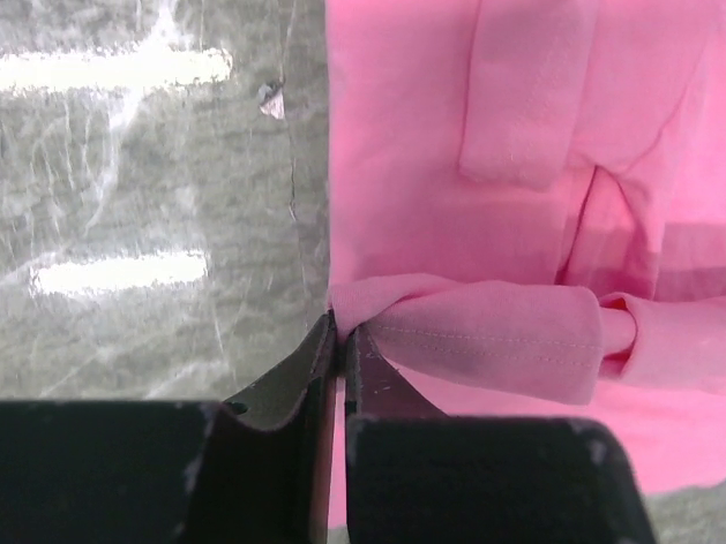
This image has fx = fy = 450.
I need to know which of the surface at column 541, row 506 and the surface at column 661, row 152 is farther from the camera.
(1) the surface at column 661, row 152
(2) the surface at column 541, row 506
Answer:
1
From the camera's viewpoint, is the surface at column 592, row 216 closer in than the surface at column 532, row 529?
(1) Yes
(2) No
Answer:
2
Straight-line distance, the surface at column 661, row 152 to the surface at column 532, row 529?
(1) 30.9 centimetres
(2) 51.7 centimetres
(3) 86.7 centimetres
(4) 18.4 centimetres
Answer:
4
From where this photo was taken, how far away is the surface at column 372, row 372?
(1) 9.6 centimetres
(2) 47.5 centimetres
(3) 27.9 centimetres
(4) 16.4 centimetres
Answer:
1
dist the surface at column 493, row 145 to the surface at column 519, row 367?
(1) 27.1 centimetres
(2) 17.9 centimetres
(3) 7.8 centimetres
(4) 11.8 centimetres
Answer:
3
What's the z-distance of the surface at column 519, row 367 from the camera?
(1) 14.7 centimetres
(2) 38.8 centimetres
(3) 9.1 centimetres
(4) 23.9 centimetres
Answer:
1
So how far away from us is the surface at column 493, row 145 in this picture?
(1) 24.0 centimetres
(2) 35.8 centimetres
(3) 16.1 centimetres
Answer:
3
